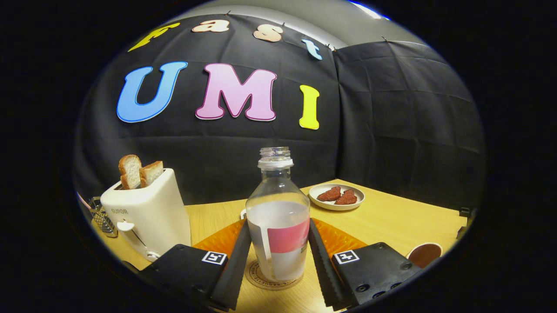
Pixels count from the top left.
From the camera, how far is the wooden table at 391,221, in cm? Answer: approx. 27.4 cm
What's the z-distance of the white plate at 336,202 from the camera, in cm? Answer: approx. 40.6 cm
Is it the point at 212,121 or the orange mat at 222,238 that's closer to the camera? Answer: the orange mat at 222,238
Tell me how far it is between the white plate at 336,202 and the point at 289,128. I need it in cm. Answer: approx. 43.6 cm
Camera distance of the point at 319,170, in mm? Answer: approx. 841 mm
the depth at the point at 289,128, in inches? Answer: approx. 25.9 in
